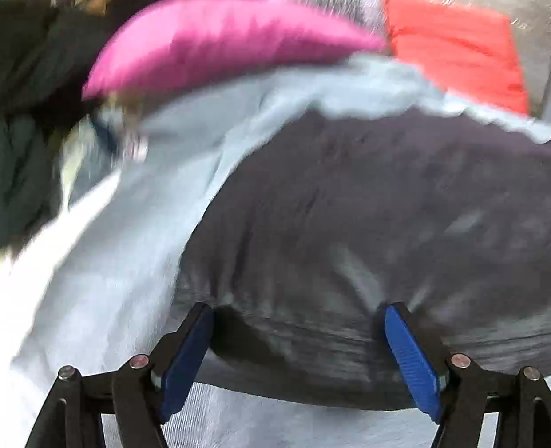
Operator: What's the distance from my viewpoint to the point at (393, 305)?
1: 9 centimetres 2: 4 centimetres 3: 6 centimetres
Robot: 1
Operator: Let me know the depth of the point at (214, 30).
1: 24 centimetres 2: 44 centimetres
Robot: 1
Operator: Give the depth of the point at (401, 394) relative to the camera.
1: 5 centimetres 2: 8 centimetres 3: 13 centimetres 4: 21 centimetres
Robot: 2
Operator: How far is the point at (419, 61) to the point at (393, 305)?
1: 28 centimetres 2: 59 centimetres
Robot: 2
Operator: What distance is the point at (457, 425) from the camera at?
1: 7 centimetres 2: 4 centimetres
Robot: 2
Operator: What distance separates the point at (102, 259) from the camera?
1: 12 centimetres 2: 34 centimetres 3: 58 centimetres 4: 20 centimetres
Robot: 4
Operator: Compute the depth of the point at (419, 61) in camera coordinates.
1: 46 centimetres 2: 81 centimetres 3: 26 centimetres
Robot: 1
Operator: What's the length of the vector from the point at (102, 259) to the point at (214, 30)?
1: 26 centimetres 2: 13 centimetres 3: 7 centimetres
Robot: 1
